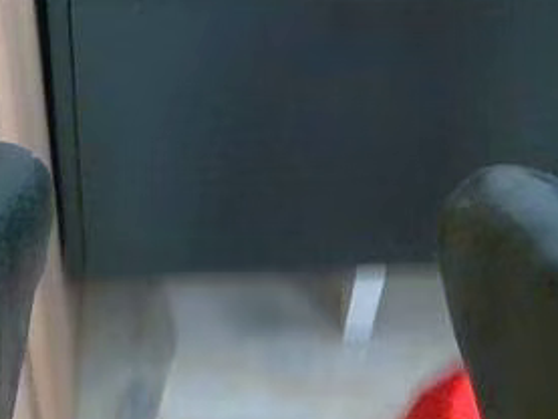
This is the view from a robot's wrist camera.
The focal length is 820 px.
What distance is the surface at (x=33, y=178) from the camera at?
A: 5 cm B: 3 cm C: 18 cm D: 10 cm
D
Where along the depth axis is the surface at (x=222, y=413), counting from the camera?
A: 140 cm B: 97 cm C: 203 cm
B
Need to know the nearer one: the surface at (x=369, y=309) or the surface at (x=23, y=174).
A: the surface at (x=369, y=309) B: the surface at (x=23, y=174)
B
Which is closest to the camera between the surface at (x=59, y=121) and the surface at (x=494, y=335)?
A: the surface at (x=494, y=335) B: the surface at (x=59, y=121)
A
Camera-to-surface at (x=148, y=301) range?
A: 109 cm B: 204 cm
A
